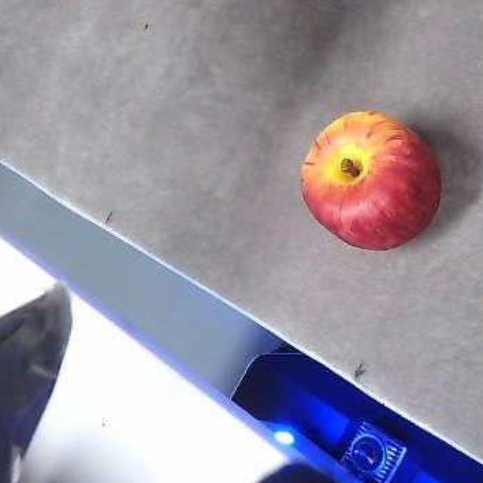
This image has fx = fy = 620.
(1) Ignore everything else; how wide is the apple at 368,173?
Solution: ~7.2 cm.
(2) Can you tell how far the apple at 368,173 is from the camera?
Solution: ~30.2 cm.
